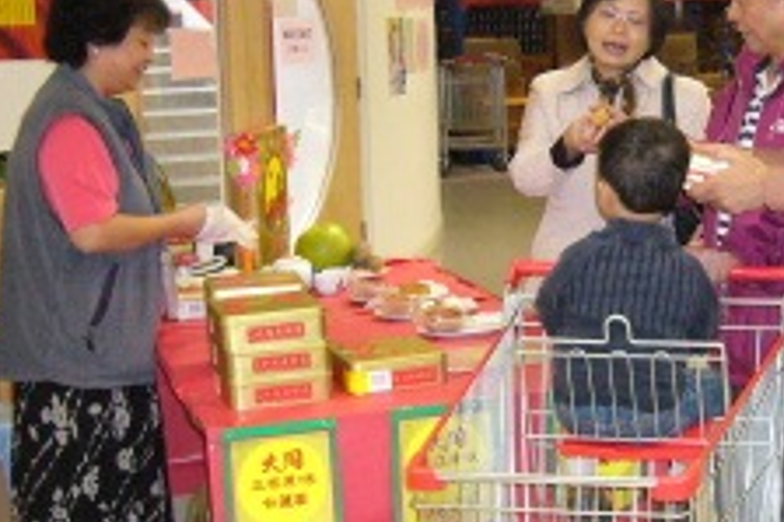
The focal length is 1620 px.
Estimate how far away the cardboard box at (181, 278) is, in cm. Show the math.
Edge pixels: (181, 243), (187, 320)
Physical span ~ 21.9 cm
Span in the image = sqrt((187 - 181)**2 + (320 - 243)**2) = 77 px
Depth = focal length * physical span / span in the image = 1620 * 21.9 / 77 = 460.8 cm
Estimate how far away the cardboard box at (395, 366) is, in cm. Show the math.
Edge pixels: (333, 370), (445, 356)
Physical span ~ 25.5 cm
Span in the image = sqrt((445 - 333)**2 + (370 - 356)**2) = 113 px
Depth = focal length * physical span / span in the image = 1620 * 25.5 / 113 = 365.6 cm
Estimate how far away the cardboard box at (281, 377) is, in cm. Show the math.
Edge pixels: (220, 386), (331, 372)
Physical span ~ 24.7 cm
Span in the image = sqrt((331 - 220)**2 + (386 - 372)**2) = 112 px
Depth = focal length * physical span / span in the image = 1620 * 24.7 / 112 = 357.3 cm
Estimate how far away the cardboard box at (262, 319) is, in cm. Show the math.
Edge pixels: (213, 328), (323, 317)
Physical span ~ 24.4 cm
Span in the image = sqrt((323 - 213)**2 + (328 - 317)**2) = 111 px
Depth = focal length * physical span / span in the image = 1620 * 24.4 / 111 = 356.1 cm
